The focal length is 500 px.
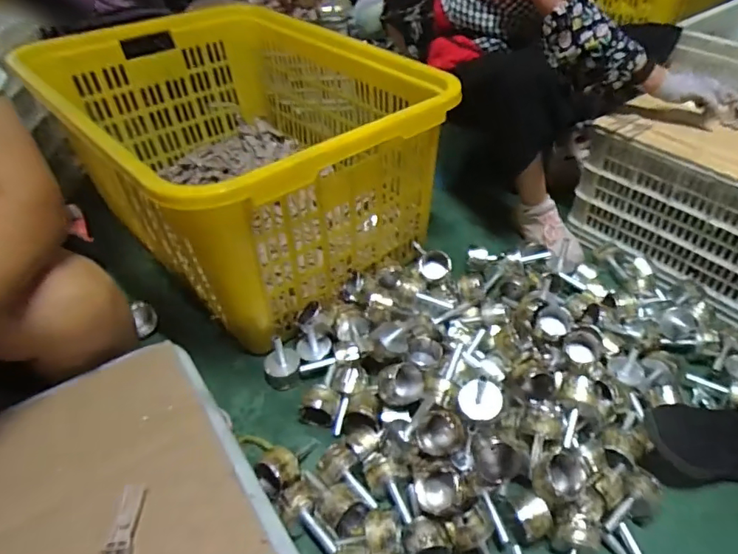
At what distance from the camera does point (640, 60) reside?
36.77 inches

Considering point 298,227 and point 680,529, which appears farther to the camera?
point 298,227

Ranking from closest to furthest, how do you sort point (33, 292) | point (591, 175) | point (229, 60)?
point (33, 292) < point (591, 175) < point (229, 60)

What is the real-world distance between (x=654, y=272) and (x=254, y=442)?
0.88 meters

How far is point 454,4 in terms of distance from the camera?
1.12 m

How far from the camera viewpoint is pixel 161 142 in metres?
1.38

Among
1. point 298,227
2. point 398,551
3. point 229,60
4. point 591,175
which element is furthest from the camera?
point 229,60

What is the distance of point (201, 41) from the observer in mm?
1341

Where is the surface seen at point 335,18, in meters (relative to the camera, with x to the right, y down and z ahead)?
(-0.099, -0.811, 1.585)

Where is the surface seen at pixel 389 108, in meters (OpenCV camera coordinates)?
(0.048, -0.369, 1.097)

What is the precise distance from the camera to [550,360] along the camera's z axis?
2.782ft

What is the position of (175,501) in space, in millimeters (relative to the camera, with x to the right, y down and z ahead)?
(-174, 205, 478)

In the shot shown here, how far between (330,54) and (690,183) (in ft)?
2.69

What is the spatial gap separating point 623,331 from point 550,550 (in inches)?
16.82

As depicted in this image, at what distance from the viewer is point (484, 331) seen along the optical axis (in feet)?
2.75

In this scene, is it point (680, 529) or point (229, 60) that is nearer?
point (680, 529)

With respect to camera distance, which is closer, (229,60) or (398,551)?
(398,551)

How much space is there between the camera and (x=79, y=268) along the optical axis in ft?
1.92

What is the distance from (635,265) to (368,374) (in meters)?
0.65

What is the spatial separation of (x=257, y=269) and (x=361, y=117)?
53.8 cm

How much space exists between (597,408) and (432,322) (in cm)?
30.2

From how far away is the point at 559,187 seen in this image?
1.30 meters

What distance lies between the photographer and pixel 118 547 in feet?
1.44
